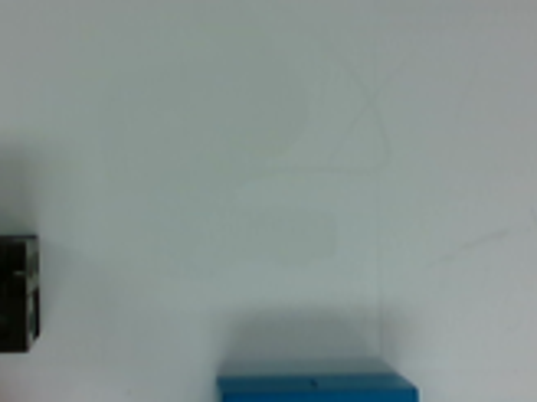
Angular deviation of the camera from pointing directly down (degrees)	7°
